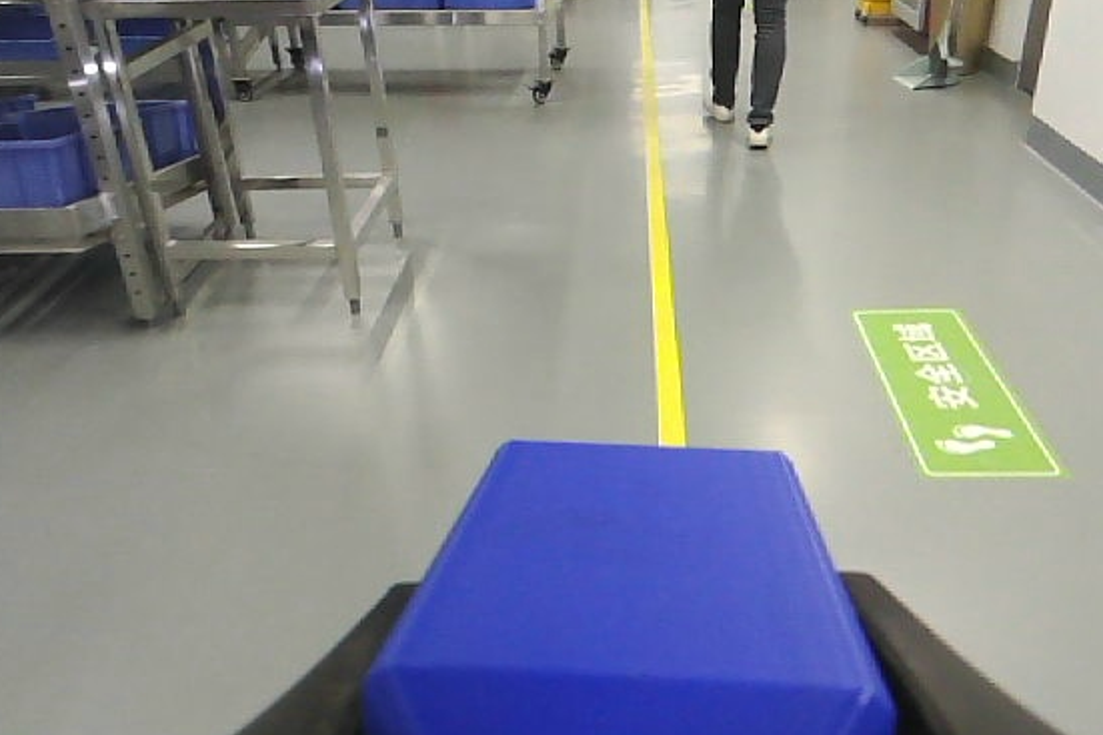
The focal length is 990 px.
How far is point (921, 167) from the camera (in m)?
3.62
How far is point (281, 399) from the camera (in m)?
2.20
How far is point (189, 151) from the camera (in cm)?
297.7
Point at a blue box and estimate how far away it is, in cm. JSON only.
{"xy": [629, 701], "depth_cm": 8.3}
